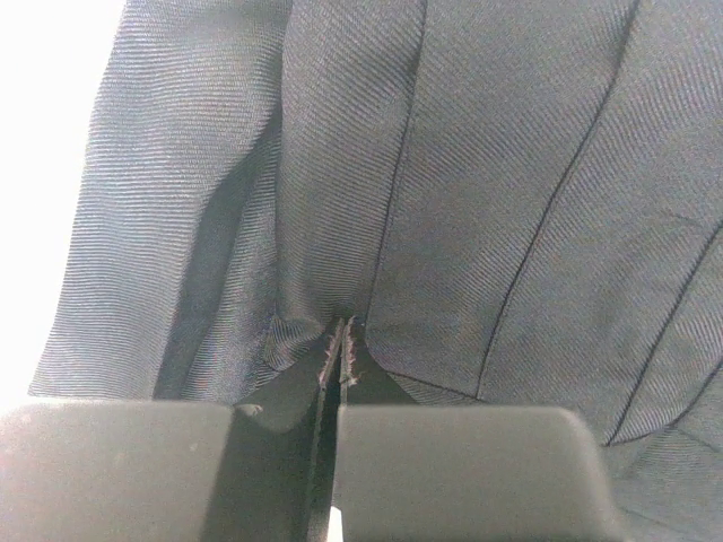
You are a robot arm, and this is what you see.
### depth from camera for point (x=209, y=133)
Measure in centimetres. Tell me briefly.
It's 11.2 cm away.

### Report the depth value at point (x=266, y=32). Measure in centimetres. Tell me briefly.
It's 10.7 cm away.

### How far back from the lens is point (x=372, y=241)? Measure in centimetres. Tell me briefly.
About 12.9 cm from the camera.

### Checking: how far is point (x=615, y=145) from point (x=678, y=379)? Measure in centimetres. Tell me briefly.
7.7 cm or so.

